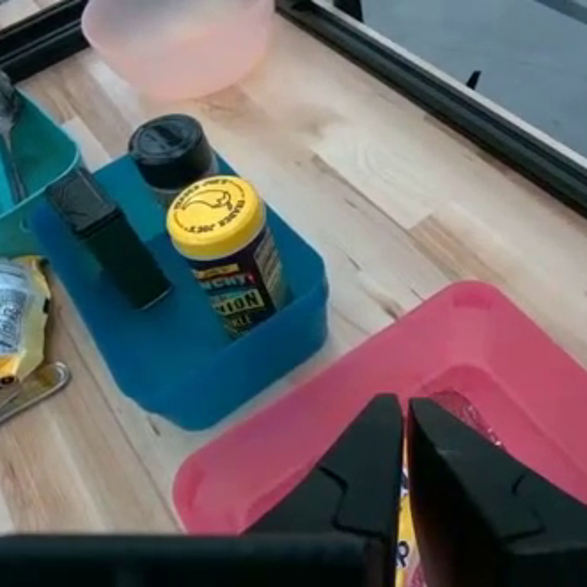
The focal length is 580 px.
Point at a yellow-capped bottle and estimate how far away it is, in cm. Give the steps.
Position in the image: (215, 219)
Endpoints: (193, 273), (267, 228)
Size in the image = √((267 - 193)² + (273 - 228)²) = 87 px
True size ≈ 4.5 cm
Depth = focal length × true size / size in the image = 580 × 4.5 / 87 = 30.0 cm
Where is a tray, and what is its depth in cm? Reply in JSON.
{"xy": [192, 373], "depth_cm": 29.4}
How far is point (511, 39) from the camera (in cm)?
198.4
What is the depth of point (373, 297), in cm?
38.3
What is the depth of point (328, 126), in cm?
48.3
